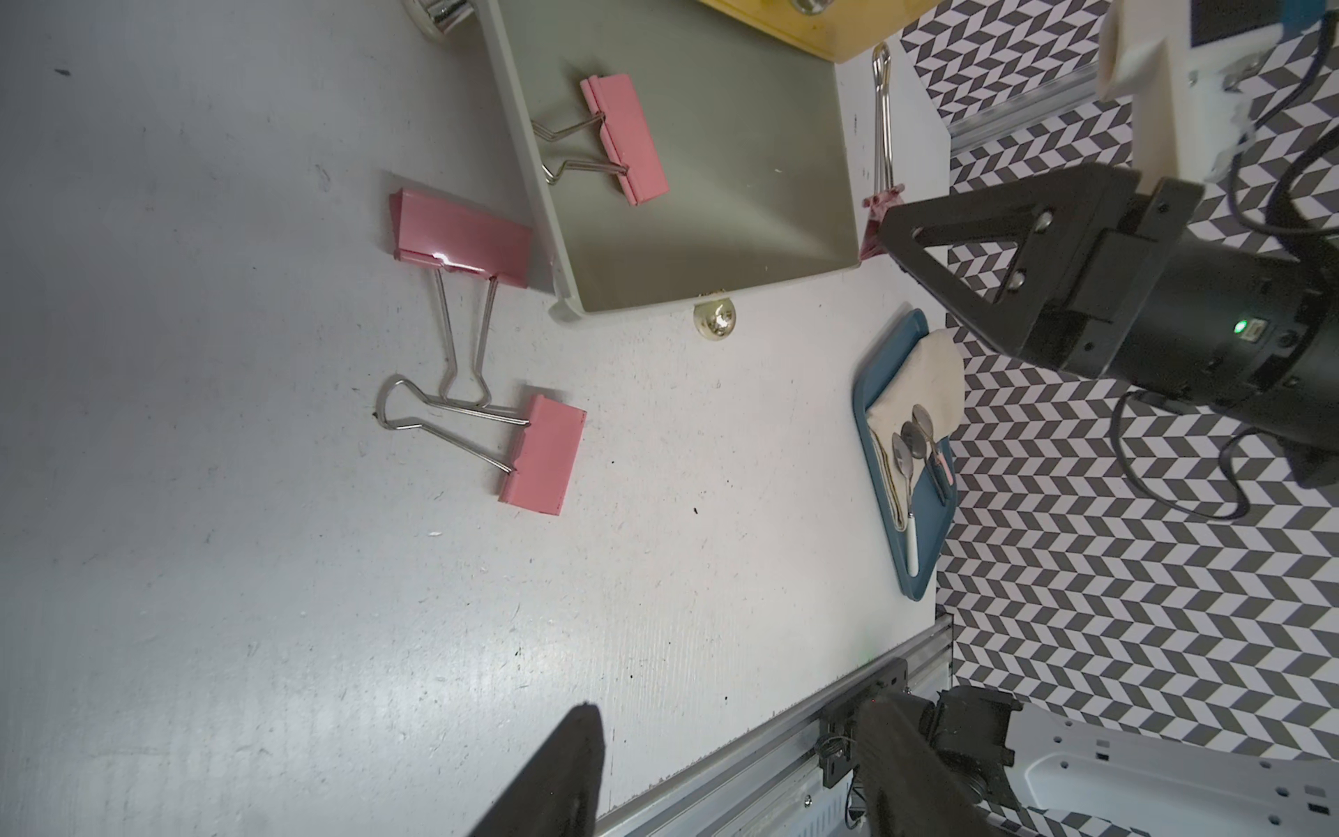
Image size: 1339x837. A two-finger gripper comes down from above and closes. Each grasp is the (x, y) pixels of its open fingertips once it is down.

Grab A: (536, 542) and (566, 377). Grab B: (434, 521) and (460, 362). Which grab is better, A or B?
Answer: A

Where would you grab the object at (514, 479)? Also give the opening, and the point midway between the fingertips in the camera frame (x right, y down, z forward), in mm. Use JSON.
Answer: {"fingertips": [[525, 543], [540, 366]], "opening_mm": 84, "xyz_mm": [-87, 3, 236]}

